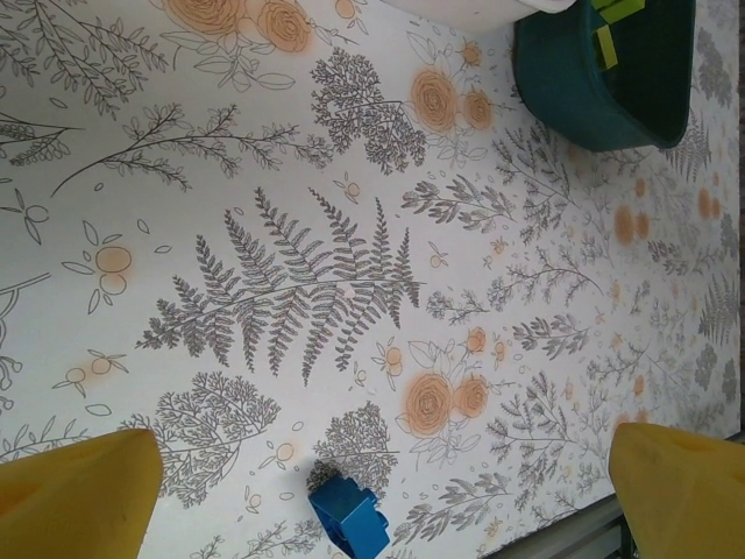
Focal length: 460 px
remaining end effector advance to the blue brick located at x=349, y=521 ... 7.4 cm.
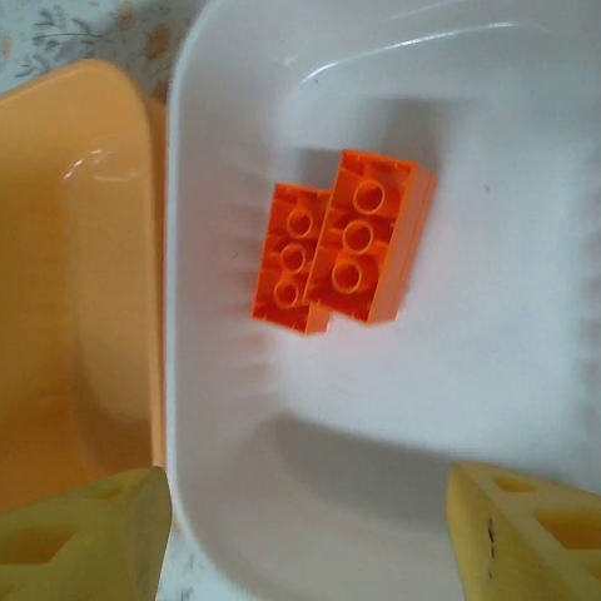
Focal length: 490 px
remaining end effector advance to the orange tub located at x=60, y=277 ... 24.0 cm.
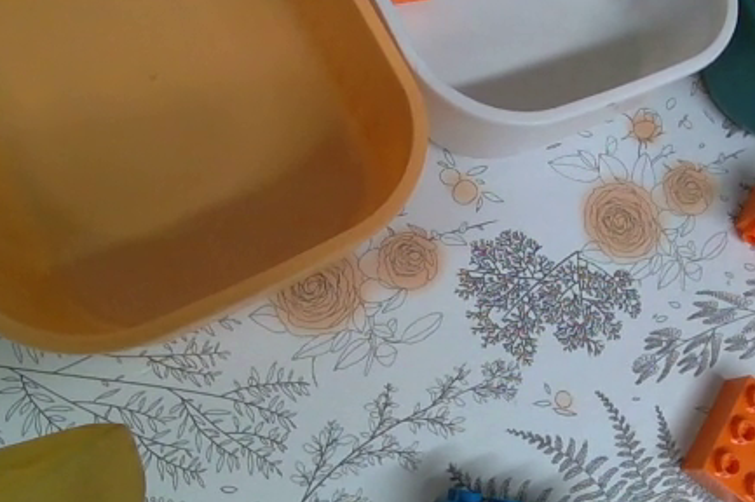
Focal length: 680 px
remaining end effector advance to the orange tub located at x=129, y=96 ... 21.7 cm.
